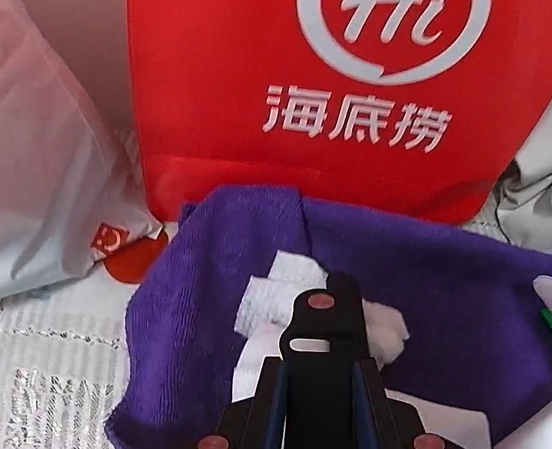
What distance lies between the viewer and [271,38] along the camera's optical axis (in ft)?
0.519

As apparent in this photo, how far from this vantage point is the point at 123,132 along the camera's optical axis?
0.227 metres

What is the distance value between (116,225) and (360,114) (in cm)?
15.3

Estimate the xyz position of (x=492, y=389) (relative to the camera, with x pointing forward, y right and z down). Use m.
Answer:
(0.196, 0.128, 0.096)

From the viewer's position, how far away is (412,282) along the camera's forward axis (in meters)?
0.233

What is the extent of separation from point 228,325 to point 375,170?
0.380ft

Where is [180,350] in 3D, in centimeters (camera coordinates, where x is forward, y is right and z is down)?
(15.9, -4.1, 5.2)

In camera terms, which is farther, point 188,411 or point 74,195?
point 74,195

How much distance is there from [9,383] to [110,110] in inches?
6.76

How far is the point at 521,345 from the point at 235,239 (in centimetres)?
19.5

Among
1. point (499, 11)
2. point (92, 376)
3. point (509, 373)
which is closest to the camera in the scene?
point (499, 11)

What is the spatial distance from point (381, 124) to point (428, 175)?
0.050 metres

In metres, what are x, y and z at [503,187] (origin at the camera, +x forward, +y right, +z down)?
(0.286, 0.184, -0.034)

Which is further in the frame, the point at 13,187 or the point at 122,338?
the point at 122,338

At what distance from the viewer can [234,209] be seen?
8.21 inches

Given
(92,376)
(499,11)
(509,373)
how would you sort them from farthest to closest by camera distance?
(509,373), (92,376), (499,11)

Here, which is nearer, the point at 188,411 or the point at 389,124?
the point at 188,411

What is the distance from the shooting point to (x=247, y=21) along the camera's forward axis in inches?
5.99

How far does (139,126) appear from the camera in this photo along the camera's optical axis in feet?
0.640

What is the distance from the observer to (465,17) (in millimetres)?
146

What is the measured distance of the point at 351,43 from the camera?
16.0cm

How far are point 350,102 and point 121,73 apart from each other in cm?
16.1

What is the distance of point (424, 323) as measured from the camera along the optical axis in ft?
0.720
